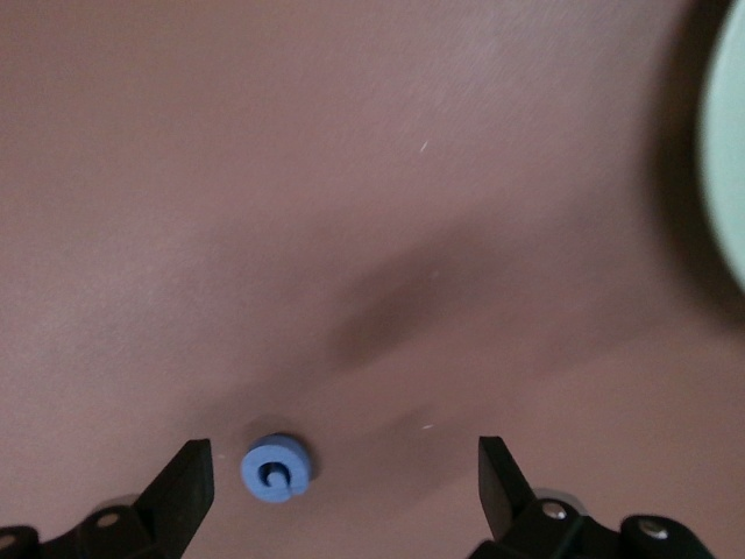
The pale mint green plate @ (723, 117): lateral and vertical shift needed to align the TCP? right by 13cm, then up by 12cm
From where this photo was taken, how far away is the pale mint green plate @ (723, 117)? 15cm
